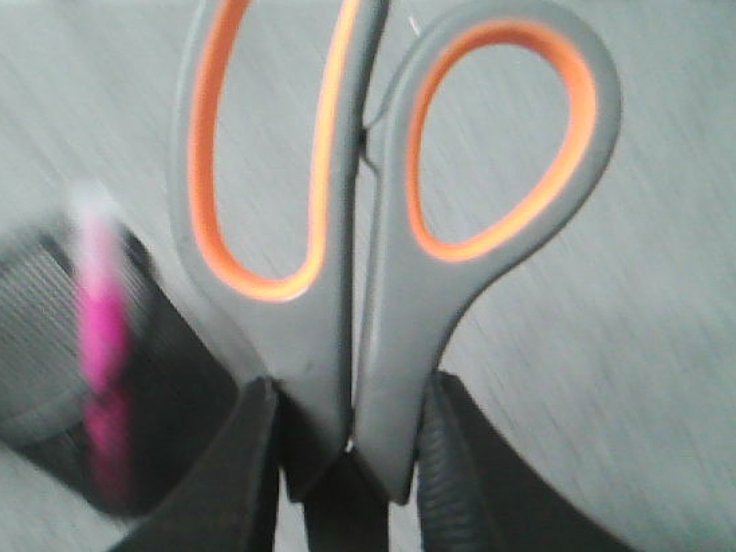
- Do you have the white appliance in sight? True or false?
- false
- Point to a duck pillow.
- I'd need a view that shows the duck pillow, and this one doesn't.
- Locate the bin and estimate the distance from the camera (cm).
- (40, 359), 25.2 cm
